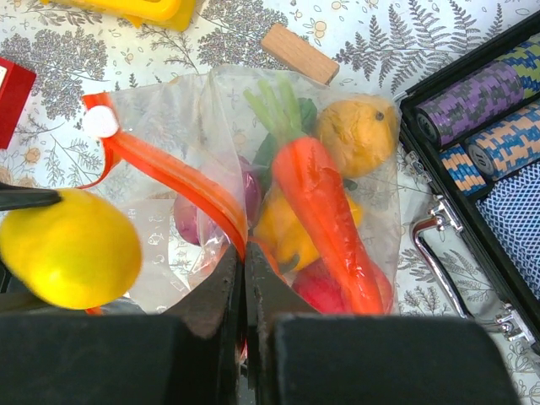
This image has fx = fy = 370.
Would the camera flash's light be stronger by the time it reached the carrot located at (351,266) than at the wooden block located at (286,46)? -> Yes.
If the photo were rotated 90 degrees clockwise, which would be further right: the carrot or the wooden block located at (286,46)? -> The wooden block.
